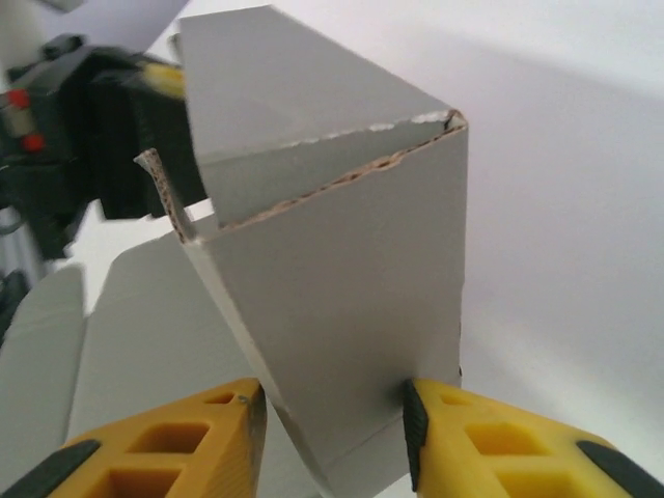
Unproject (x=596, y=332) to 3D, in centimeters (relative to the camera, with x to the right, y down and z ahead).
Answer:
(12.6, 4.0, 19.3)

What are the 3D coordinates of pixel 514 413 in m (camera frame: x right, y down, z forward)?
(0.033, 0.030, 0.073)

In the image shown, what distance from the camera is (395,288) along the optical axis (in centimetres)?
7.5

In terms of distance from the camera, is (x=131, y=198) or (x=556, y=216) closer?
(x=131, y=198)

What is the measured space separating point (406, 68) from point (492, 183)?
0.13 metres

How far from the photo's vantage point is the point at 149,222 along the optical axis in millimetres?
407

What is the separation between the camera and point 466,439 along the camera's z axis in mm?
65

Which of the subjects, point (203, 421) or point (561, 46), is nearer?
point (203, 421)

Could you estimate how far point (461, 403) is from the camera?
0.08 meters

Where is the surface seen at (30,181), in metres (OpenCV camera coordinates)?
(-0.118, -0.026, 0.156)

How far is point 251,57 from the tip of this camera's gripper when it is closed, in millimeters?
83

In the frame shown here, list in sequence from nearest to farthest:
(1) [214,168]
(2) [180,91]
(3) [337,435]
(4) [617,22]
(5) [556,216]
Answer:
(1) [214,168] → (3) [337,435] → (2) [180,91] → (5) [556,216] → (4) [617,22]

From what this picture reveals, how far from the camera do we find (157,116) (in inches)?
6.44

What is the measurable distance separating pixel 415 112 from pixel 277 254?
0.100ft

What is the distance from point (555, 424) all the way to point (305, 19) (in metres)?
0.44

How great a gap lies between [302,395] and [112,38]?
667 millimetres

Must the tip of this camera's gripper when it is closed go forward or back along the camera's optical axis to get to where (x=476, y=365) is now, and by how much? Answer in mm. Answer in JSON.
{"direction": "forward", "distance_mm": 120}

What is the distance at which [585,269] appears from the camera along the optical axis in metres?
0.21

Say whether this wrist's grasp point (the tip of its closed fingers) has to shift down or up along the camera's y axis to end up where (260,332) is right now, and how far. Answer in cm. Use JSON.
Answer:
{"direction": "up", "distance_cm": 2.2}

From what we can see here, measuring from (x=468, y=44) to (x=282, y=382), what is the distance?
0.30m

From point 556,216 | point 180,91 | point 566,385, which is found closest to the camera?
point 180,91

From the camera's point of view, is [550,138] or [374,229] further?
[550,138]

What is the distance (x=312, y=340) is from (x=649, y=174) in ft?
0.73

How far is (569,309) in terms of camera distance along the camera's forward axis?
0.664ft

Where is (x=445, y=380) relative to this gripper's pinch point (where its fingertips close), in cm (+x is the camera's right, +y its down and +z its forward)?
(2.6, -0.4, 0.5)

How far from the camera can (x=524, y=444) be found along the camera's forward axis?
0.224 feet

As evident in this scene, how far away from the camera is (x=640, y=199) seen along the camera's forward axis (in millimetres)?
206
